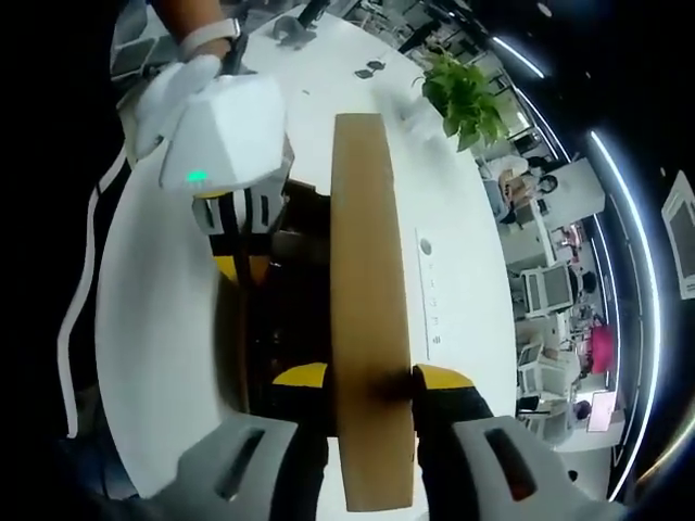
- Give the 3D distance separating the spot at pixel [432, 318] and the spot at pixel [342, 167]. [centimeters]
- 40.4 cm
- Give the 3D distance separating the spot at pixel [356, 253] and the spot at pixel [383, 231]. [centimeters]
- 2.1 cm
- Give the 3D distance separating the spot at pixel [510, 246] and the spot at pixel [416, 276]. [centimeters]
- 271.0 cm
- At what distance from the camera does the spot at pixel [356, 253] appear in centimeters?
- 12.7 cm
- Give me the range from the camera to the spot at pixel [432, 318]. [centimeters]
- 46.7 cm
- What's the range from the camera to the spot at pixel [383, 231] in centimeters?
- 13.2 cm
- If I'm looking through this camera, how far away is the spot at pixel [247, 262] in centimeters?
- 19.7 cm
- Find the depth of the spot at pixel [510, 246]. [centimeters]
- 249.2 cm
